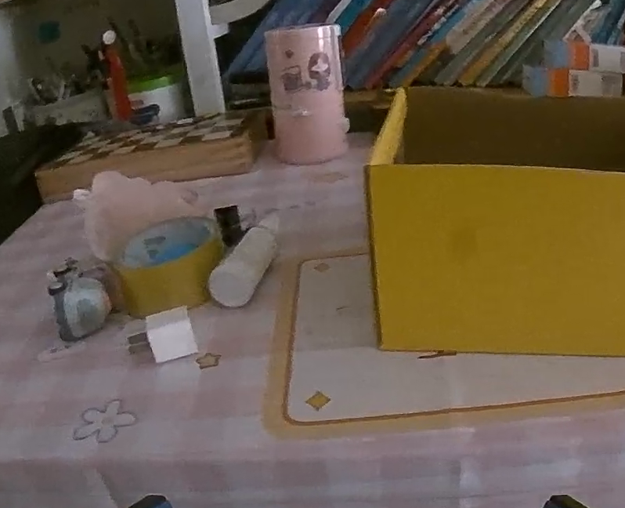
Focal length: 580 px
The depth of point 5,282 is 52.2 cm.
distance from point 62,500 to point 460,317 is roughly 26.3 cm
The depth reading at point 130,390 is 34.6 cm.
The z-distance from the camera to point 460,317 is 32.6 cm.
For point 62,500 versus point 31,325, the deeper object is point 31,325.
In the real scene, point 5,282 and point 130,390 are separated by 26.5 cm, point to point.
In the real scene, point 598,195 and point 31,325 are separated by 41.6 cm, point to point.
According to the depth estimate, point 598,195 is 27.3 cm from the camera.
